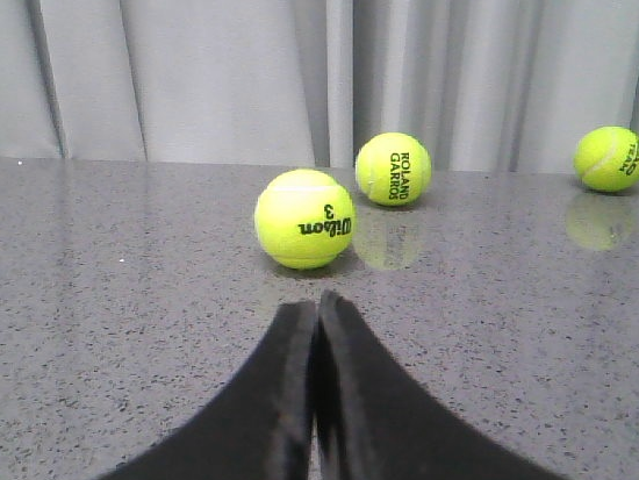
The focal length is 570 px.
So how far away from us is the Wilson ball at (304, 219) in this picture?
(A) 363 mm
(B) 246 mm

A

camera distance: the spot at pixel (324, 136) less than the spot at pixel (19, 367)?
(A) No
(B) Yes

A

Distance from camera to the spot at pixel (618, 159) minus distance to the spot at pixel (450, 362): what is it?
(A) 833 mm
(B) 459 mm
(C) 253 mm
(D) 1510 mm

C

